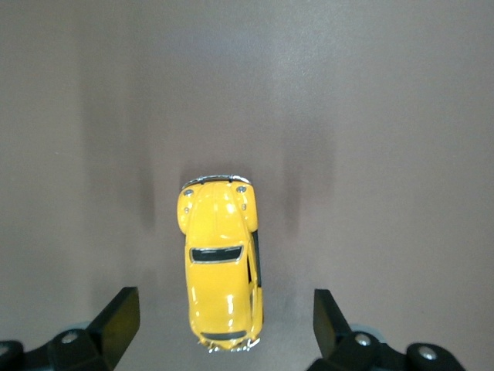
Q: Determine how far the end effector tips are from the yellow beetle car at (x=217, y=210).
A: The yellow beetle car lies roughly 4.7 cm from the fingertips.
